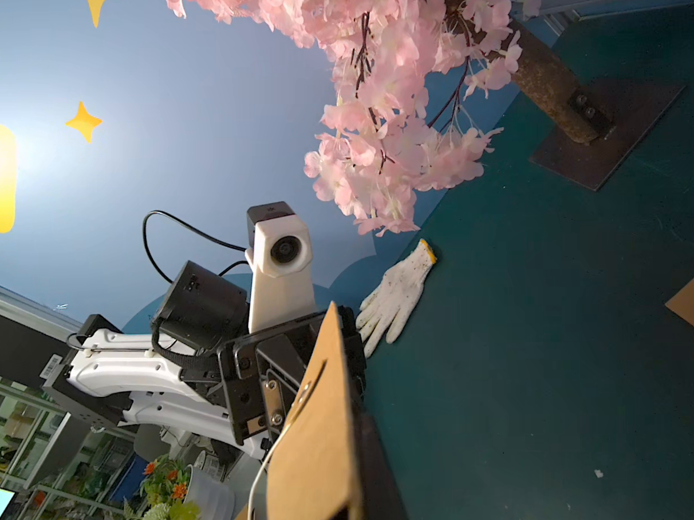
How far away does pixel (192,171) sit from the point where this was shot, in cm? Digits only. 73.5
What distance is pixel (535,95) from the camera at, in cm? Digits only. 48.1
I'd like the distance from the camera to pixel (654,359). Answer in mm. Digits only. 353
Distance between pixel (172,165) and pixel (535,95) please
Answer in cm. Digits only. 62.5
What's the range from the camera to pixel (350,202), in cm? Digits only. 35.3
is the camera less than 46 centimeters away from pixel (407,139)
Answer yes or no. Yes.
